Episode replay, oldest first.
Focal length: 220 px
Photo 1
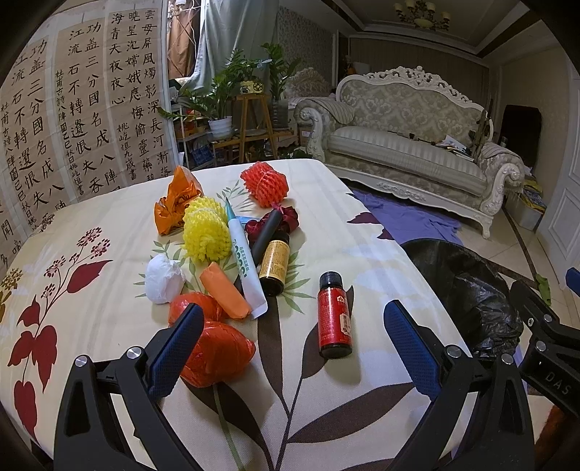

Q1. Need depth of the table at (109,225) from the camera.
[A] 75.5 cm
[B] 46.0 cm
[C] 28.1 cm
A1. [C]

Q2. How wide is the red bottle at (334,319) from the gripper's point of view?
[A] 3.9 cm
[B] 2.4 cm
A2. [B]

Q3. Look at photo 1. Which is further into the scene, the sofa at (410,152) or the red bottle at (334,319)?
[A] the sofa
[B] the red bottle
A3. [A]

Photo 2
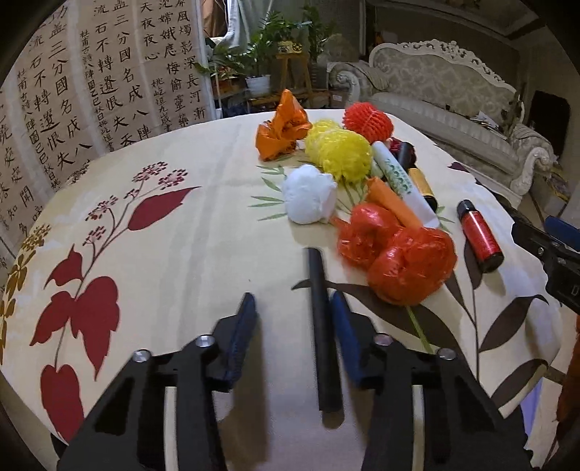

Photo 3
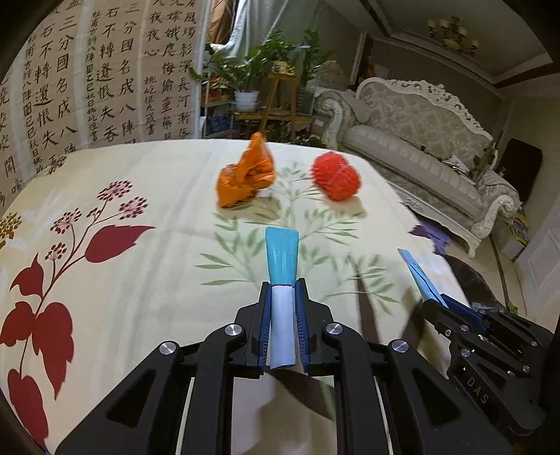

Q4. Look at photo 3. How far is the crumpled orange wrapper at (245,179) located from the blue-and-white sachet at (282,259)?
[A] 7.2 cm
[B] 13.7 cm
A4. [B]

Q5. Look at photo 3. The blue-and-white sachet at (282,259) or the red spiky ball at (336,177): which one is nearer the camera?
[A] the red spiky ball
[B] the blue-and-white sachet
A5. [B]

